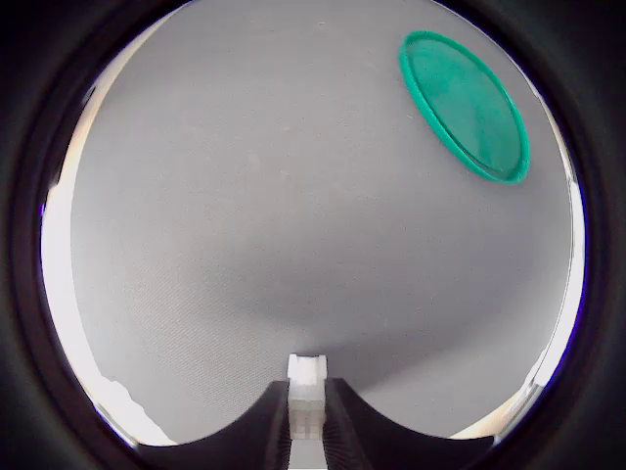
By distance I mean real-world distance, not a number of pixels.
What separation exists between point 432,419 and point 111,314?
0.169 metres

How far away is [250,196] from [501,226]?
0.101 metres

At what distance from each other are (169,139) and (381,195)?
0.073 m

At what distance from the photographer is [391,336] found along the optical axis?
8.9 cm

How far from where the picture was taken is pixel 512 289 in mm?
97

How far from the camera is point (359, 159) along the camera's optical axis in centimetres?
8.1

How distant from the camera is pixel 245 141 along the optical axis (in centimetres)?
7.7

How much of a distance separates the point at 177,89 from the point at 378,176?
0.081m

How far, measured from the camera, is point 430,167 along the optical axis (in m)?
0.084

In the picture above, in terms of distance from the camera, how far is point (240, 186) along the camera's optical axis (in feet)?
0.256

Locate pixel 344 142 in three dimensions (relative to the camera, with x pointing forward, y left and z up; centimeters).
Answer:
(8.0, -0.9, 3.1)

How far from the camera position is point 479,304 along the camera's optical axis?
0.094 metres

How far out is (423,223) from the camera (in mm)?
86

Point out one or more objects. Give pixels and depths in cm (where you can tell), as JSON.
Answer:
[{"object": "tiny white plastic cuboid terminal", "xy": [306, 387]}, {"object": "flat round dark-green plastic lid", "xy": [463, 106], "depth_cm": 8.1}]

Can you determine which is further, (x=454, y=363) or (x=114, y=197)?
(x=454, y=363)

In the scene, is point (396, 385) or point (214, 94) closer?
point (214, 94)

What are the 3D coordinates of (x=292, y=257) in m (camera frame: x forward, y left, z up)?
(0.082, 0.007, -0.004)
